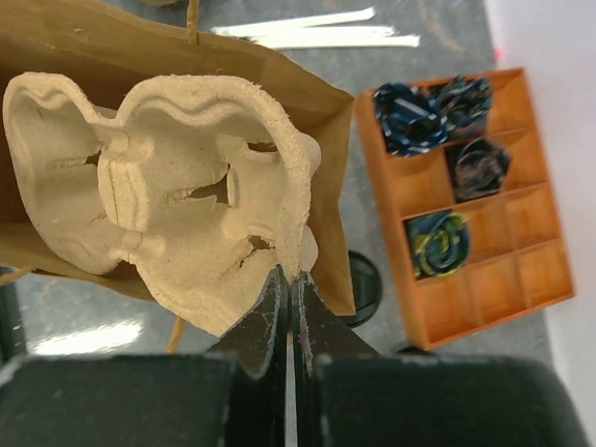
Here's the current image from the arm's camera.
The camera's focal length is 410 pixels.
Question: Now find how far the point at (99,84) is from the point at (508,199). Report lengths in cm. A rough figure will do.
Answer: about 58 cm

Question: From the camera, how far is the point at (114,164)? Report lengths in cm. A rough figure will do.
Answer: about 18 cm

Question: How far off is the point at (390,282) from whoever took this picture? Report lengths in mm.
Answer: about 564 mm

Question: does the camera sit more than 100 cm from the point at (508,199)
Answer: no

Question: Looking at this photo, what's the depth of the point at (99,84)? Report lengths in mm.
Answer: about 244 mm

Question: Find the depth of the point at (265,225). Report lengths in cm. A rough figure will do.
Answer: about 19 cm

